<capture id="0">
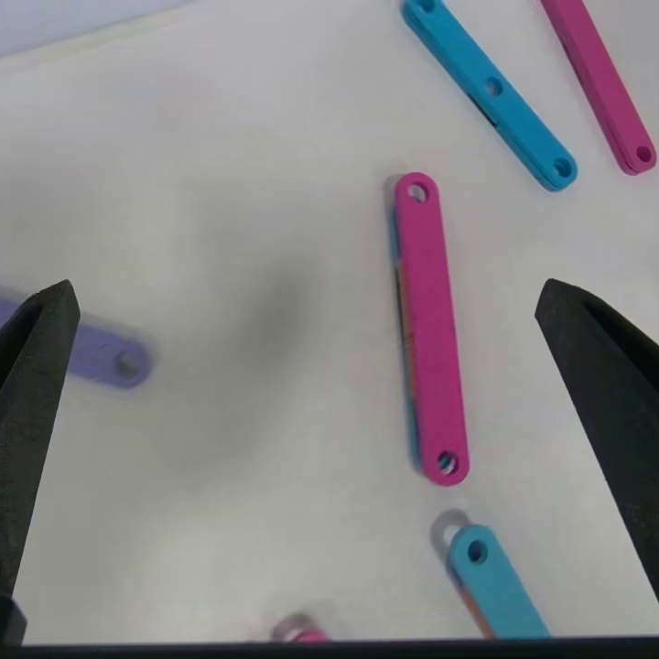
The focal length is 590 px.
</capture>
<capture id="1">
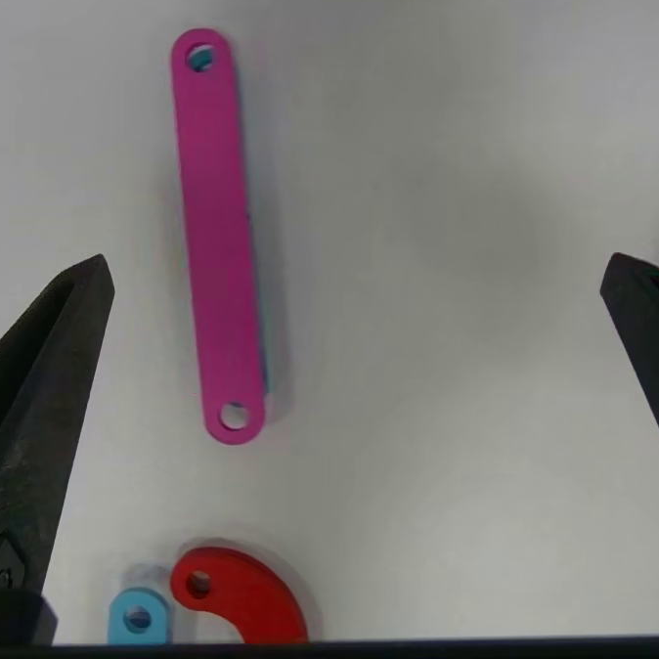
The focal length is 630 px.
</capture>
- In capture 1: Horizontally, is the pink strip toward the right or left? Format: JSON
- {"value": "left"}
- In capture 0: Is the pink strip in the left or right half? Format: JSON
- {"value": "right"}
